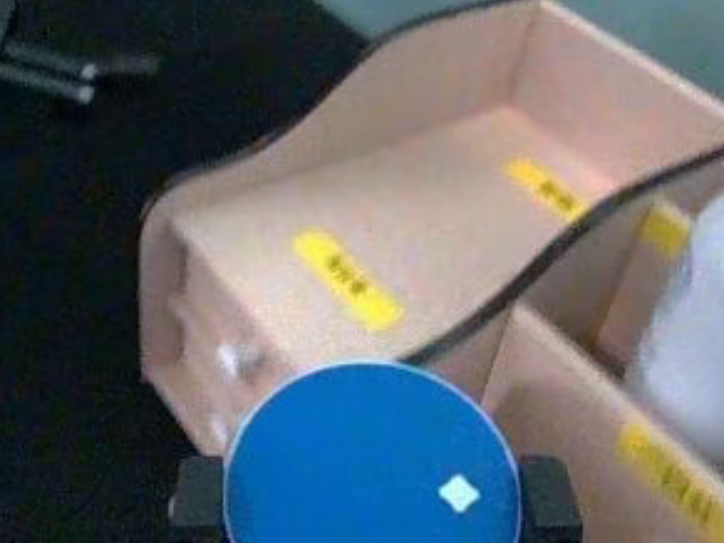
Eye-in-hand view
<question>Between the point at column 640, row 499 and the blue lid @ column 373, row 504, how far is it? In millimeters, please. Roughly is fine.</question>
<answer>~154 mm</answer>
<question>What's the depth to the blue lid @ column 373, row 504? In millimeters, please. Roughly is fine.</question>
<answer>~157 mm</answer>
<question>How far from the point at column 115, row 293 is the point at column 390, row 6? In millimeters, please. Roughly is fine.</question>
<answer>~292 mm</answer>
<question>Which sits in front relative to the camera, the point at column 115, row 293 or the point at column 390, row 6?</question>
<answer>The point at column 115, row 293</answer>
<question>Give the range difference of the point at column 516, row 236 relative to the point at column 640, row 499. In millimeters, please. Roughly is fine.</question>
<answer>~82 mm</answer>
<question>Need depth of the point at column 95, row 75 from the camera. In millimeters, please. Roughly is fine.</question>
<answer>~355 mm</answer>
